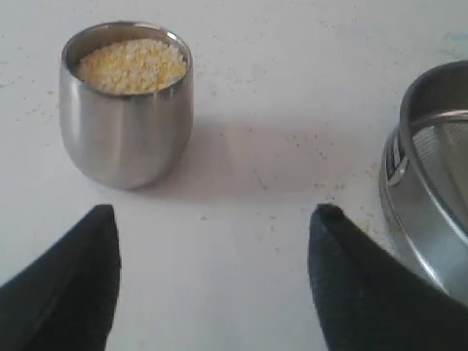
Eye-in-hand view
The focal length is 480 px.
shift to point the fingers at the yellowish grains seen at x=133, y=63:
42 millimetres to the left; 5 millimetres up
the yellowish grains seen at x=133, y=63 offset from the gripper tips along pointing direction:
152 millimetres
the small steel cup seen at x=126, y=108 ahead of fingertips along the approach axis:
116 millimetres
side offset from the gripper to the small steel cup seen at x=126, y=108:
41 millimetres to the left
